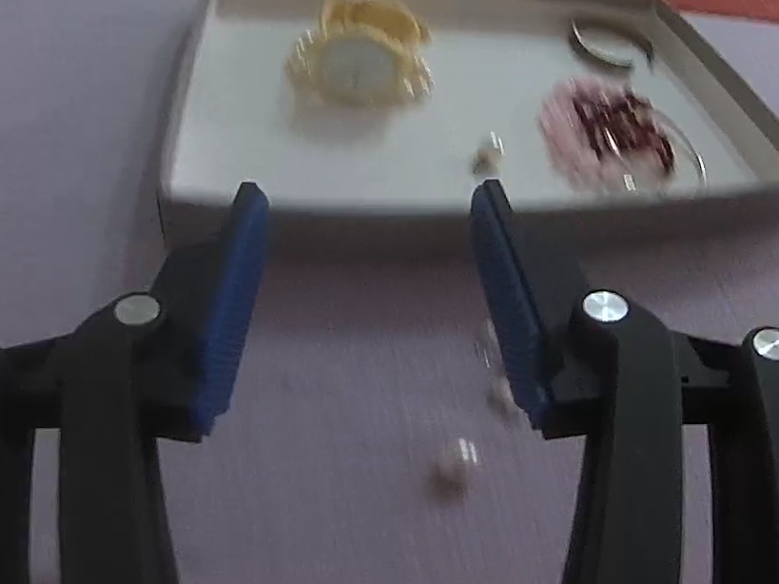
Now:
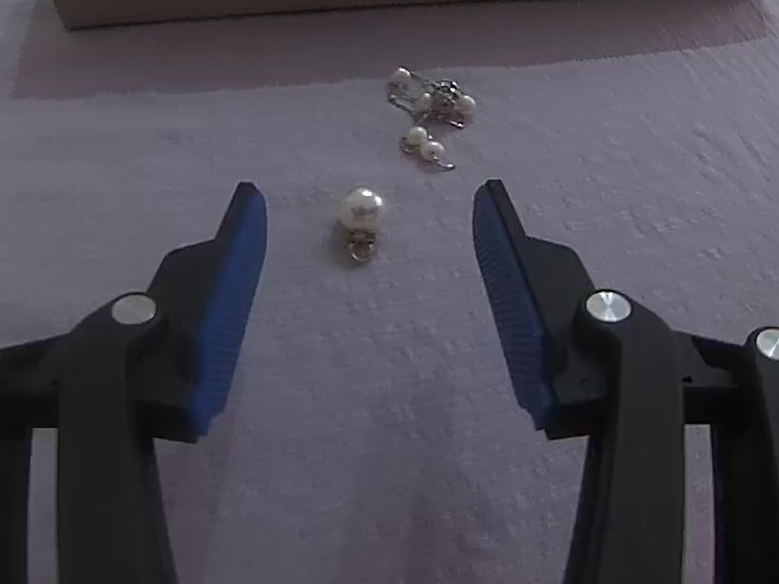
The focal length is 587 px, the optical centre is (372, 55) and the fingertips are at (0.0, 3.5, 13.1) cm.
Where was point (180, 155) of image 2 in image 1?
[291, 401]
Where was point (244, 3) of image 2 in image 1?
[350, 254]
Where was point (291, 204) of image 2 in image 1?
[392, 450]
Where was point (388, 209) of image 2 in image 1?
[476, 460]
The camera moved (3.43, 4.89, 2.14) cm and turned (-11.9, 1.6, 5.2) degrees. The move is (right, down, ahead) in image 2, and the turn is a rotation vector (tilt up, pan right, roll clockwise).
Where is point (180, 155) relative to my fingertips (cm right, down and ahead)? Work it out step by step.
In image 1: (291, 401)
Lens distortion: large, but it has little effect on this depth
Without the rotation = (291, 401) rotated by (11.9, -1.6, -5.2) degrees = (306, 260)
Parallax in x = 306 − 180 = 126 px
Pixels from centre = 306 − 372 = -66 px
Depth = (focal length × move right − pixels from centre × move ahead) / parallax = (587 × 3.43 − (-66) × 2.14) / 126 = (2013.41 − (-141.24)) / 126 = 2154.65 / 126 = 17.1 cm
Right of the camera ≈ -5.9 cm
Down from the camera ≈ 3.1 cm
Offset = (right, down, depth) − fingertips = (-5.9, 3.1, 17.1) − (0.0, 3.5, 13.1) = (-5.9, -0.4, 4.0) cm
If I closed now, would that point be between the fingertips? no
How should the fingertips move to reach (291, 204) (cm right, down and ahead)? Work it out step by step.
In image 1: (392, 450)
Lens distortion: too large to triangulate
Depth ≈ 15.6 cm
Right of the camera = (x − centre x) × depth / focal length = (291 − 372) × 15.6 / 587 = -2.2 cm
Down from the camera = (y − centre y) × depth / focal length = (204 − 55) × 15.6 / 587 = 4.0 cm
Offset = (right, down, depth) − fingertips = (-2.2, 4.0, 15.6) − (0.0, 3.5, 13.1) = (-2.2, 0.5, 2.5) cm
If I closed now, would that point be between the fingertips? no
